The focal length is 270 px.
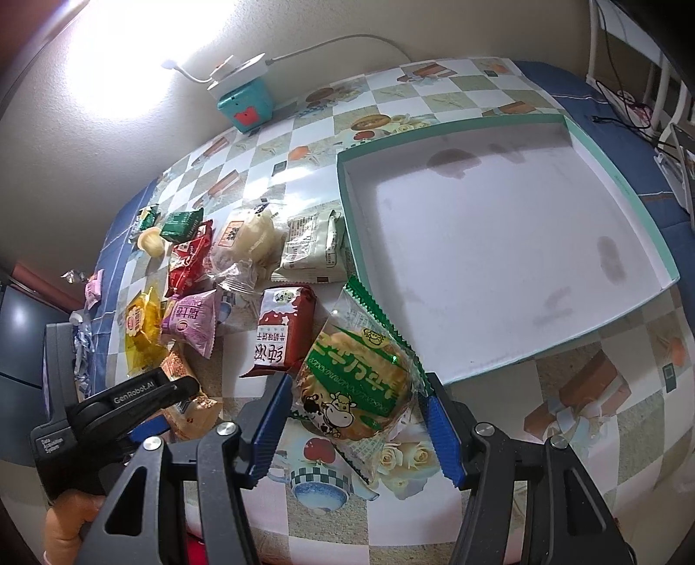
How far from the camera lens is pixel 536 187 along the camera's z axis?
0.194 metres

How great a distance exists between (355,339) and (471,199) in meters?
0.180

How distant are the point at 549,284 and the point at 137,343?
413 millimetres

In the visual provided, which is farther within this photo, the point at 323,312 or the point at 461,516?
the point at 323,312

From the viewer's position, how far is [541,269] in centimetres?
17.1

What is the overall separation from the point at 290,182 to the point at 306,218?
0.303 ft

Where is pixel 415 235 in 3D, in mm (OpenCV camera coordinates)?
(53, -59, 214)

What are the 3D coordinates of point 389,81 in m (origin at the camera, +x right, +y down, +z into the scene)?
(0.062, -0.371, 0.324)

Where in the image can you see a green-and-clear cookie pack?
(360, 383)

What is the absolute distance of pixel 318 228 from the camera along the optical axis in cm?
22.5

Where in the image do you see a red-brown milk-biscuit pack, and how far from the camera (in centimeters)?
(282, 330), 19.5 centimeters

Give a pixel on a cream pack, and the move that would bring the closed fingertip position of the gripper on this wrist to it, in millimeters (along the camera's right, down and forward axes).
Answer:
(313, 252), offset (-33, -81, 87)

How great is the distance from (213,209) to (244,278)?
0.575 ft

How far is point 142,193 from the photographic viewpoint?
497mm

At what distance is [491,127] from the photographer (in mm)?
213

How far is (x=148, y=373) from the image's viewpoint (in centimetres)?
14.3

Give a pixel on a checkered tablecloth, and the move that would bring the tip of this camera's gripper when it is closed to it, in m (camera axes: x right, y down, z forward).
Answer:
[434,100], offset (0.113, -0.321, 0.147)

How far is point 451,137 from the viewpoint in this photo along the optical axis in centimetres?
22.8

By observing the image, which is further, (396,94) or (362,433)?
(396,94)

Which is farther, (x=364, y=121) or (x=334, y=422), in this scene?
(x=364, y=121)

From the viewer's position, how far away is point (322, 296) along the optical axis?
0.733ft

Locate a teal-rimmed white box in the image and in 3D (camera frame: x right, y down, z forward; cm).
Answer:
(499, 243), at (11.9, -5.1, 18.9)
